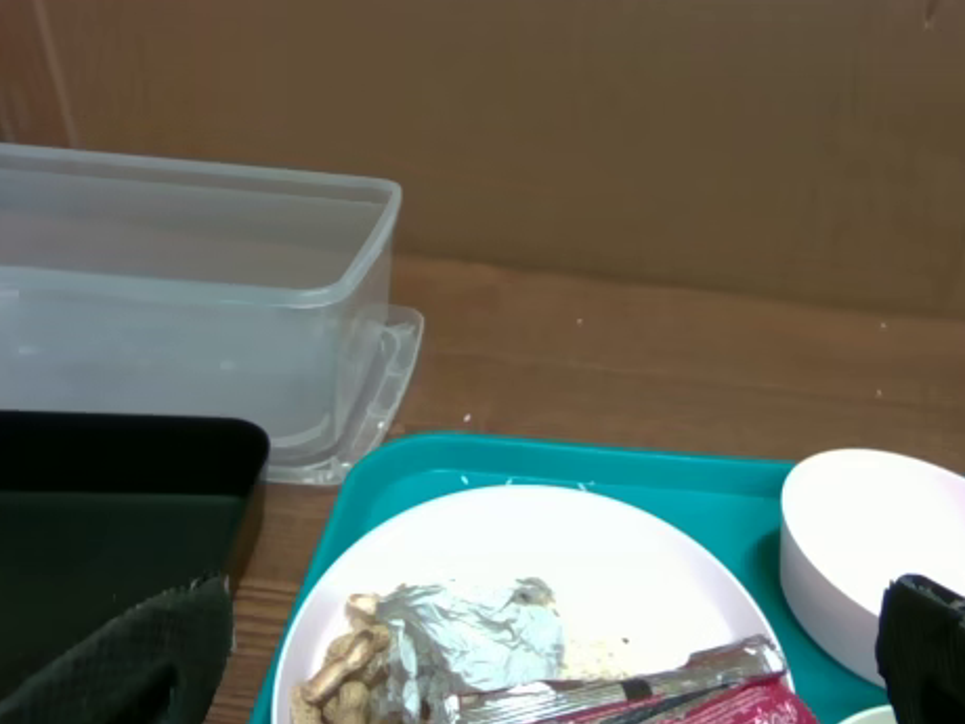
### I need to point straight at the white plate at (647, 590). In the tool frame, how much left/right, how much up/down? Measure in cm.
Move the gripper 4.0 cm right and 15.4 cm down.

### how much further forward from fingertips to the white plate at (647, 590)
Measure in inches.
About 6.2 in, forward only.

